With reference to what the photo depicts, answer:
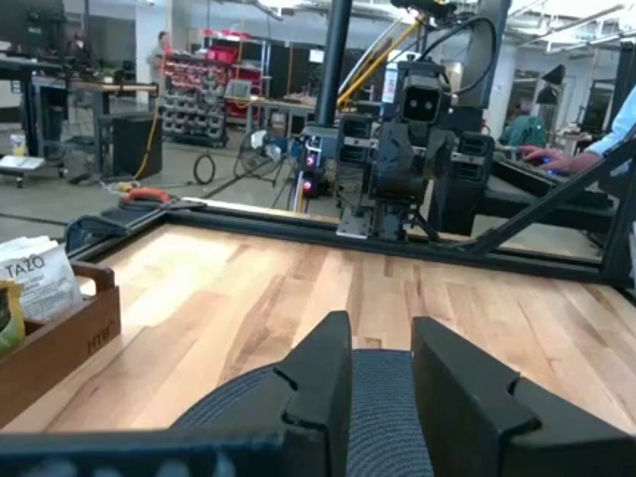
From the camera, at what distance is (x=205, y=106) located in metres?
3.940

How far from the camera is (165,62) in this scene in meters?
3.869

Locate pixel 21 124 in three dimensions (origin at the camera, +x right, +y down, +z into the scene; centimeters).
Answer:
(-213.5, -82.1, 355.6)

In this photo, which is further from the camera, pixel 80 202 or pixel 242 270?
pixel 80 202

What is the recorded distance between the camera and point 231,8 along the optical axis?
3.829 metres

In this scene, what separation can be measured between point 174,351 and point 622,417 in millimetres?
337

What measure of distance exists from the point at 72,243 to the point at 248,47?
3588 millimetres

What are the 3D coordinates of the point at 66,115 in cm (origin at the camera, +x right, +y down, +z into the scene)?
(-184.8, -90.5, 362.8)

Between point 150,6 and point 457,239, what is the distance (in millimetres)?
4045

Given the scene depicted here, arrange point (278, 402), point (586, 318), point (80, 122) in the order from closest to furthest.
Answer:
1. point (278, 402)
2. point (586, 318)
3. point (80, 122)

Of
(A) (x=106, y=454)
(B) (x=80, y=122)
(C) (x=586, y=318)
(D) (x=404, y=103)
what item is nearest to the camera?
(A) (x=106, y=454)

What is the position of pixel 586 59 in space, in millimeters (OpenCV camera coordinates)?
(1869, -1245, 3228)

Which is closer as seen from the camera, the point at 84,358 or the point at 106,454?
the point at 106,454

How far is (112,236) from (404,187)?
1.142 feet

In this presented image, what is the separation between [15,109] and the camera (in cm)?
356.1

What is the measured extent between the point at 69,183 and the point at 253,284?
3.163 metres

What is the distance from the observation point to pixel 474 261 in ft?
1.904

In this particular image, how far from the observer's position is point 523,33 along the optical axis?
130.22 inches

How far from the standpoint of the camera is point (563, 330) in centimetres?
44.0

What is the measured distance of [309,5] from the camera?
12.224ft

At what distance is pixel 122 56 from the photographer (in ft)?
13.062

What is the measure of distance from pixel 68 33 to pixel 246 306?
148.98 inches

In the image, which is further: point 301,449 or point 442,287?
point 442,287
